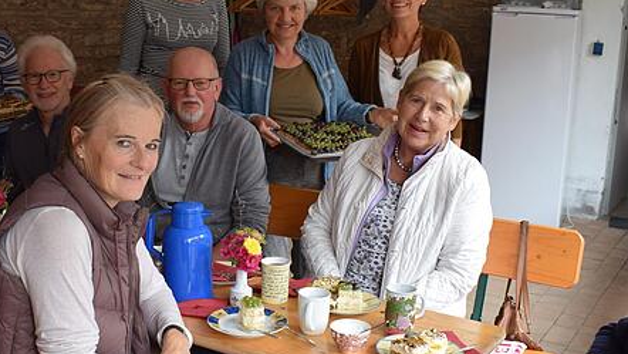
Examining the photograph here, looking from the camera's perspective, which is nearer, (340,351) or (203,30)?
(340,351)

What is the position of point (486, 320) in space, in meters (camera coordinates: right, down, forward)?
(0.86, 0.72, 4.90)

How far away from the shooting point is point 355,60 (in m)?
4.33

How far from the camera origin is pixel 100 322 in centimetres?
209

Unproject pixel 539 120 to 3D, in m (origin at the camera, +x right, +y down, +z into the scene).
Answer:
(1.60, -0.40, 7.08)

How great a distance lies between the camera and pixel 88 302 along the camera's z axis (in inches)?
78.7

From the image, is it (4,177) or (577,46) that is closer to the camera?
(4,177)

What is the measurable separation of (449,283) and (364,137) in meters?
1.13

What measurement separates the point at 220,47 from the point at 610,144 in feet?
13.2

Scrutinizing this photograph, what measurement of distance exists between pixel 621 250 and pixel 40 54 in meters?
4.41

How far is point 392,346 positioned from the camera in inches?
90.4

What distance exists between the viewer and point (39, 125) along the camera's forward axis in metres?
3.52

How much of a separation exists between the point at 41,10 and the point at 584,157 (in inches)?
165

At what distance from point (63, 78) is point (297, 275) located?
1207mm

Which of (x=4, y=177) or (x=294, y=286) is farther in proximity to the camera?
(x=4, y=177)

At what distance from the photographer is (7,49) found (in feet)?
15.1

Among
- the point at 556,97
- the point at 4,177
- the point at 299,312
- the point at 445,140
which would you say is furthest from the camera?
the point at 556,97

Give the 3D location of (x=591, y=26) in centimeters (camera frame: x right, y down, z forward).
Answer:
(199, -108, 721)

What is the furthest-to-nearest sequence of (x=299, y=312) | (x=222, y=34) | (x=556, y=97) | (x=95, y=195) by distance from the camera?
(x=556, y=97) > (x=222, y=34) > (x=299, y=312) > (x=95, y=195)

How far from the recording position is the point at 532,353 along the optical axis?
2.84m

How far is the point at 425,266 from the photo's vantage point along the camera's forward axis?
9.50ft

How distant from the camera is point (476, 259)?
2.88m

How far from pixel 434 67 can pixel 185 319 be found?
1.07 m
